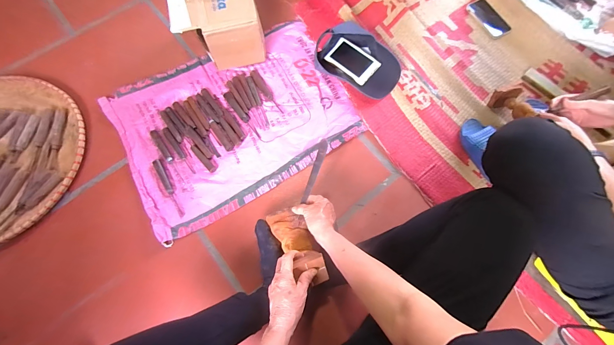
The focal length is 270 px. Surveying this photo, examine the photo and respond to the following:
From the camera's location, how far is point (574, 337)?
0.622m

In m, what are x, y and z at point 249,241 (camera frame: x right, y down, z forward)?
(-0.151, 0.181, 0.706)

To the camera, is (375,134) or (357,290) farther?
(375,134)

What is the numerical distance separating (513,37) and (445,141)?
47.0 centimetres

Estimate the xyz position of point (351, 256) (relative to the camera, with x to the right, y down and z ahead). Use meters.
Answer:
(0.077, 0.147, 0.468)

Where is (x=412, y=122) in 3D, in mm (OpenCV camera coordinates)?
(315, -149, 795)

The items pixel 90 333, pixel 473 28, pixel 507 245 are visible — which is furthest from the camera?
pixel 473 28

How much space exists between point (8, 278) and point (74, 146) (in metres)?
0.355

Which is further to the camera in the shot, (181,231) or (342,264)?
(181,231)

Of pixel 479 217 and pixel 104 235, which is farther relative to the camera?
pixel 104 235

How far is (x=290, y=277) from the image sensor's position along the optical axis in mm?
494

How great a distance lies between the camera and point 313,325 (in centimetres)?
61.6

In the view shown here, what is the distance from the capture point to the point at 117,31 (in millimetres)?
945

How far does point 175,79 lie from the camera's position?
82.1 cm

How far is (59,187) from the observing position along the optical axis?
69.3 cm

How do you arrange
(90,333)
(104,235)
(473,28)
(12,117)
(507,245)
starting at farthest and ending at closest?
(473,28)
(12,117)
(104,235)
(90,333)
(507,245)

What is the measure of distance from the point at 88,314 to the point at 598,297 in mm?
1035

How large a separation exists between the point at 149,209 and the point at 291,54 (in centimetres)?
61.4

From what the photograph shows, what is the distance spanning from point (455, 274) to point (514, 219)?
0.392ft

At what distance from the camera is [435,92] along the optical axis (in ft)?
2.700

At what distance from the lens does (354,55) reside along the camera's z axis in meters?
0.807

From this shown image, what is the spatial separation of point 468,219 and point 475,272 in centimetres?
7.9

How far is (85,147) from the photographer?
0.745 metres
